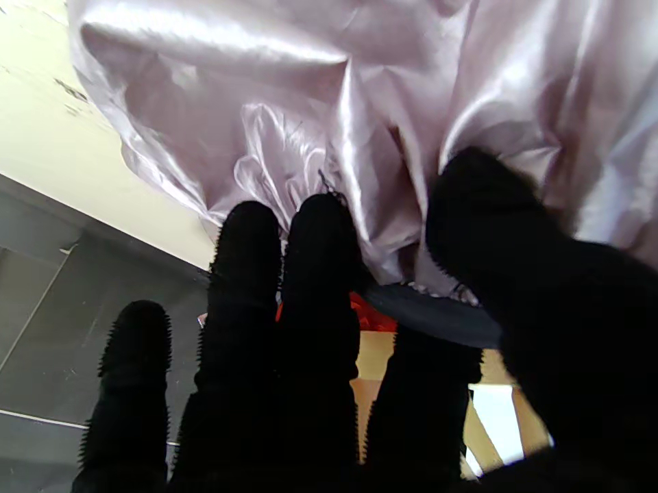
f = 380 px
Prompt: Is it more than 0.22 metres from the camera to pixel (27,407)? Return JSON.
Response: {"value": true}

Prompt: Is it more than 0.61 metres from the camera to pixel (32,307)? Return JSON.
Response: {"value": false}

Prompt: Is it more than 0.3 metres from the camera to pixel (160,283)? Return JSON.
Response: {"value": true}

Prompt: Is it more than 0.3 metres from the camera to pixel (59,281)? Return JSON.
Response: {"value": true}

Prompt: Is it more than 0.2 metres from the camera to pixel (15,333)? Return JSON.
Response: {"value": true}

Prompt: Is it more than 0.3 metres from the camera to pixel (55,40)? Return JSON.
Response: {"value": false}

